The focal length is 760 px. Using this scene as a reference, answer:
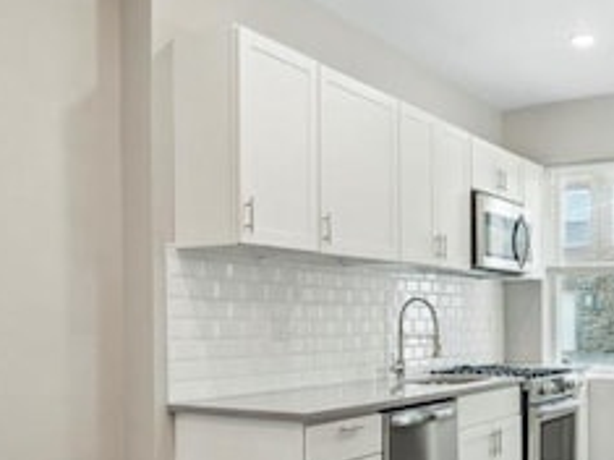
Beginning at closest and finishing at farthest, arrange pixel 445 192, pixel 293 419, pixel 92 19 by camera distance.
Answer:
pixel 293 419 < pixel 92 19 < pixel 445 192

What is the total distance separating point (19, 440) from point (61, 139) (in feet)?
3.53

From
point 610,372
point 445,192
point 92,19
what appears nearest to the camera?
point 92,19

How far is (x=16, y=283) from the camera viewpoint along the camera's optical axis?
109 inches

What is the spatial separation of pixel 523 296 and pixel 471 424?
6.77 ft

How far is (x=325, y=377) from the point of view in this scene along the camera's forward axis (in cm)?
373

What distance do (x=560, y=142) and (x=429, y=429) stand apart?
9.58ft

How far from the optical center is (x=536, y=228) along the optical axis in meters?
5.14

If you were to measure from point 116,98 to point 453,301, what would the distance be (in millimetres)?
2574

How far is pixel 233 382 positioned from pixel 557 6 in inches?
95.9

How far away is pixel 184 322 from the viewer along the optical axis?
10.1 ft

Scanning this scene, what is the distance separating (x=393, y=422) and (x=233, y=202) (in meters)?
1.06

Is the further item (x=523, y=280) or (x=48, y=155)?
(x=523, y=280)

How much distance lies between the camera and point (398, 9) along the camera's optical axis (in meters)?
3.99

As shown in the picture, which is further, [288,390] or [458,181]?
[458,181]

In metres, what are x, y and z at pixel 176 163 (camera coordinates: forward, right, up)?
(3.07, -0.47, 0.24)

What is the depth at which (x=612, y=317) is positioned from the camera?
16.4 ft

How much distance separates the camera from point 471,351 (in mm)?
5022

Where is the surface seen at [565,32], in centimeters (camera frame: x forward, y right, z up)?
(414, 143, 107)

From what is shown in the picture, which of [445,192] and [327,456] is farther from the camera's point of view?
[445,192]

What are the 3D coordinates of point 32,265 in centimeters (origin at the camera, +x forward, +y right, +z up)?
(283, -93, -14)

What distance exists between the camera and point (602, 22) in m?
3.97

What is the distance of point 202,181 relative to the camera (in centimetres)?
299
